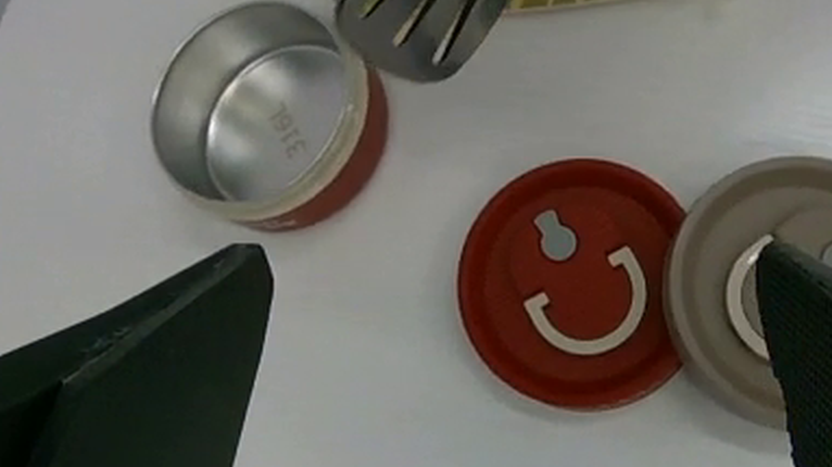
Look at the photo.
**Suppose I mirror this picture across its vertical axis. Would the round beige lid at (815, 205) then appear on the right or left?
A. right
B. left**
B

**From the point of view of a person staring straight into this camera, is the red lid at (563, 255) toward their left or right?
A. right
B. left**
B

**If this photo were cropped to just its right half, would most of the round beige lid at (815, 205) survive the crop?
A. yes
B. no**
A

